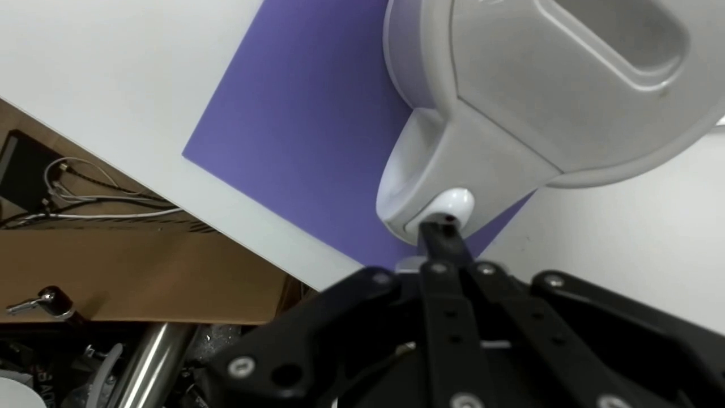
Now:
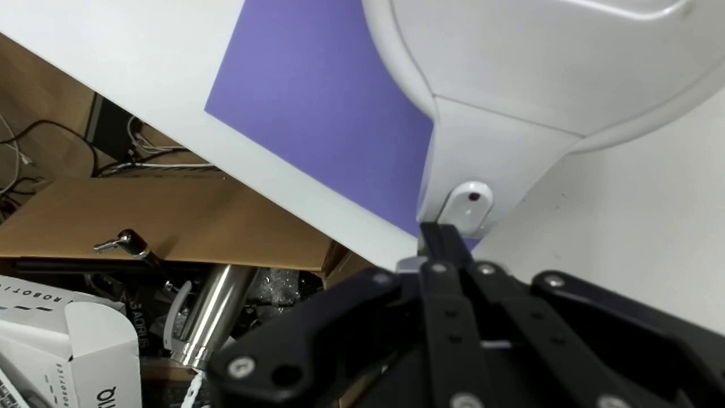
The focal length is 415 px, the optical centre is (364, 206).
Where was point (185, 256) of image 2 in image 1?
[115, 315]
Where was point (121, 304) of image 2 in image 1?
[28, 375]
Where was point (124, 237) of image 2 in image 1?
[47, 295]
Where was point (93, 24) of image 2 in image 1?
[64, 62]
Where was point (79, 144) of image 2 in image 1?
out of view
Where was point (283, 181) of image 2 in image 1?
[260, 227]
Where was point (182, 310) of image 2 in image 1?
[108, 378]
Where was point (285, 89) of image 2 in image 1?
[270, 136]
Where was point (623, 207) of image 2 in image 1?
[578, 248]
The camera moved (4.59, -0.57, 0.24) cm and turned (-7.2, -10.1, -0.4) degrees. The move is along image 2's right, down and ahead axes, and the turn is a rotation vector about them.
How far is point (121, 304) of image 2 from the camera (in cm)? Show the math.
Match in image 1: (28, 375)
Lens distortion: small
Without the rotation = (28, 375) rotated by (7.2, 10.1, 0.4) degrees = (144, 300)
Disparity in x = 144 - 121 = 23 px
Pixels from centre = 144 - 364 = -220 px
Depth = (focal length × move right - pixels from centre × move ahead) / disparity = (415 × 4.59 - (-220) × 0.24) / 23 = (1904.85 - (-52.8)) / 23 = 1957.65 / 23 = 85.1 cm
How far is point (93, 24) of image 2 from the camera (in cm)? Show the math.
Match in image 1: (64, 62)
Lens distortion: small
Without the rotation = (64, 62) rotated by (7.2, 10.1, 0.4) degrees = (153, 17)
Disparity in x = 153 - 93 = 60 px
Pixels from centre = 153 - 364 = -211 px
Depth = (focal length × move right - pixels from centre × move ahead) / disparity = (415 × 4.59 - (-211) × 0.24) / 60 = (1904.85 - (-50.64)) / 60 = 1955.49 / 60 = 32.6 cm
